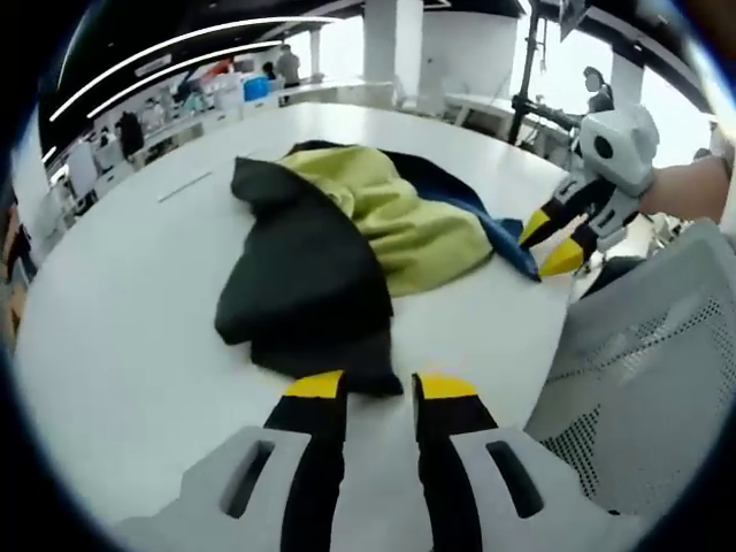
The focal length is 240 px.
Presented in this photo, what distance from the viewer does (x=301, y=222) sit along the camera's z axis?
0.592ft

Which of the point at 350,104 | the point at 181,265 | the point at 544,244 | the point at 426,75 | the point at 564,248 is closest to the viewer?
the point at 564,248

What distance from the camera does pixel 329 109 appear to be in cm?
73.2

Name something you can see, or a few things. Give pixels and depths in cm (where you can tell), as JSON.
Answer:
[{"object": "white table", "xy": [115, 299]}, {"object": "garment", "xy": [345, 247], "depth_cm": 15.5}]

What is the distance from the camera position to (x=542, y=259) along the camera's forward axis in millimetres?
211

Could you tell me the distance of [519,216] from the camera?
0.264 metres

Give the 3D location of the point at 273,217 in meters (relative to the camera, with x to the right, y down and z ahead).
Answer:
(-0.097, -0.048, 0.208)

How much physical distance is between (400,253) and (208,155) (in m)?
0.581

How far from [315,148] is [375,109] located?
0.531 metres

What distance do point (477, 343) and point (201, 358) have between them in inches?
7.74

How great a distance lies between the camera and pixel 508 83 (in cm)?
285.4

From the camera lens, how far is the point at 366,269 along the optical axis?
0.147 m

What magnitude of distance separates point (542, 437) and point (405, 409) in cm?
9.9

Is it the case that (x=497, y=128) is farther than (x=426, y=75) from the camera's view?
No

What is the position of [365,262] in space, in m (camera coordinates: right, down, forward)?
(-0.008, -0.004, 0.148)

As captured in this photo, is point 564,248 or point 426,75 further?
point 426,75

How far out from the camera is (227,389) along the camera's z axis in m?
0.122

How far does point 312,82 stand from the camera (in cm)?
342.1
